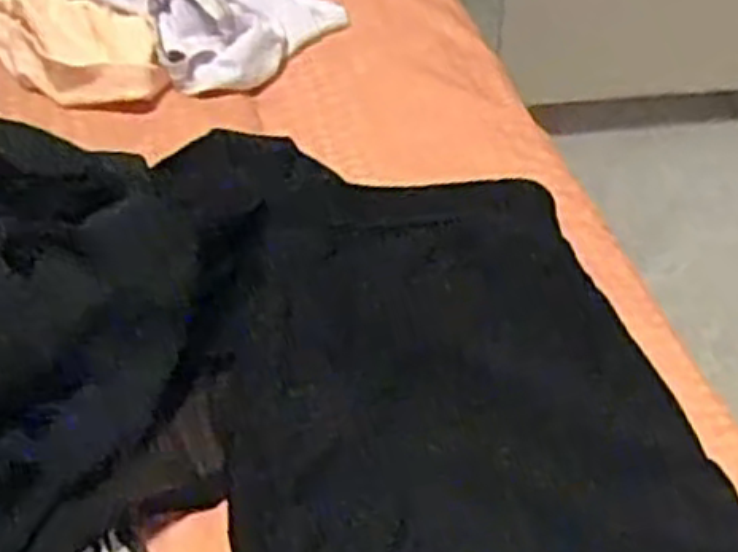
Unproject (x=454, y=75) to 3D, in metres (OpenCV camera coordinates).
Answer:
(0.066, -0.156, 0.836)

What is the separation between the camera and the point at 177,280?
1.989 feet

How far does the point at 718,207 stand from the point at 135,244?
1198mm

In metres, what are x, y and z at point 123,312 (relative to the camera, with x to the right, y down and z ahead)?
(-0.133, 0.020, 0.589)

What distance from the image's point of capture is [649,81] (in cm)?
159.2

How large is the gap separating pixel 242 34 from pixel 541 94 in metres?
0.834

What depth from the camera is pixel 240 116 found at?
81.9 cm

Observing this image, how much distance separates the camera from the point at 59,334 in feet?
1.875

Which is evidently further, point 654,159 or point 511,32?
point 654,159

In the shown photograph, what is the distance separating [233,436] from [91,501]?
0.253ft

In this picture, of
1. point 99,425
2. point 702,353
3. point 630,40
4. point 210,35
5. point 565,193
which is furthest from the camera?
point 630,40

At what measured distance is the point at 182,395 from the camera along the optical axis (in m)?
0.581

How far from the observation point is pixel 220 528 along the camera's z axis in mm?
538

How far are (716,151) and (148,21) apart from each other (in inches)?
41.92

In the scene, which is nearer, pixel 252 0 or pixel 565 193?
pixel 565 193

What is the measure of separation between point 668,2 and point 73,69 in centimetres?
94.7

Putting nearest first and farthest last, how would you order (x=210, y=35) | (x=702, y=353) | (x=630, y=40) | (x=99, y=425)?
(x=99, y=425) < (x=210, y=35) < (x=702, y=353) < (x=630, y=40)

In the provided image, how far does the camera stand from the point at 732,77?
63.32 inches

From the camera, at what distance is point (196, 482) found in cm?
55.7

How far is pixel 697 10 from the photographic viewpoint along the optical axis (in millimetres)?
1494

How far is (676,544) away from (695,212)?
1165mm

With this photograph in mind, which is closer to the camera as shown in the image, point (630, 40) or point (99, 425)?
point (99, 425)

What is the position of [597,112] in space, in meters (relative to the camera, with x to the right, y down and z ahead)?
(0.348, -0.250, 1.627)
